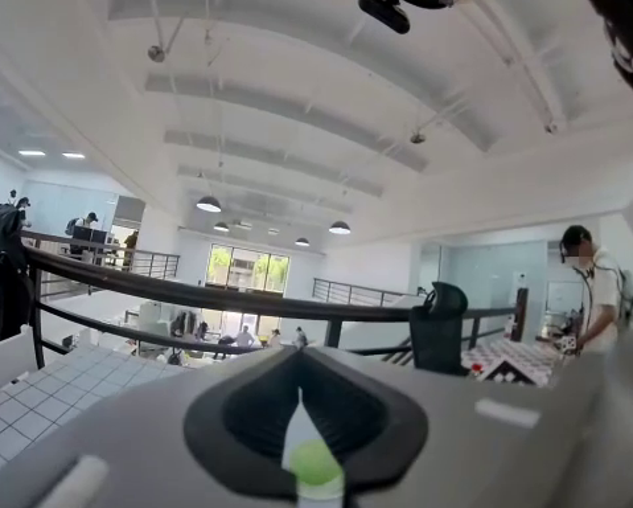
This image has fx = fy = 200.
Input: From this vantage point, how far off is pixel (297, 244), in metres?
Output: 6.423 metres
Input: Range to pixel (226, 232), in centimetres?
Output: 587.0 centimetres
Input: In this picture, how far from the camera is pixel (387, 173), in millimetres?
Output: 4306 millimetres
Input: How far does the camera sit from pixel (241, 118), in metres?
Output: 2.981 metres
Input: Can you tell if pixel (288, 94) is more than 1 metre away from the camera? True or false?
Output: True
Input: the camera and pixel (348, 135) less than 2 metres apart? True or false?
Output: False
